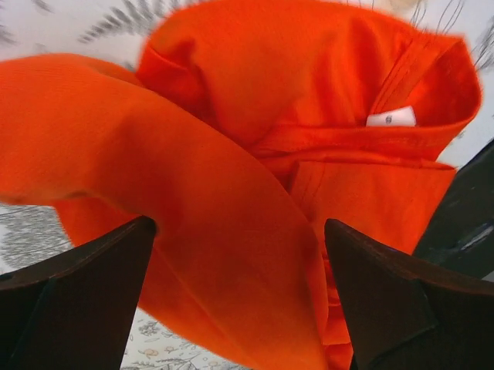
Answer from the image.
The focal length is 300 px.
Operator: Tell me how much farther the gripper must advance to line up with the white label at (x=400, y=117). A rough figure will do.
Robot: 0.05 meters
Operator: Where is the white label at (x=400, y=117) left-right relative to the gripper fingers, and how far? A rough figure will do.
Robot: 0.09 meters right
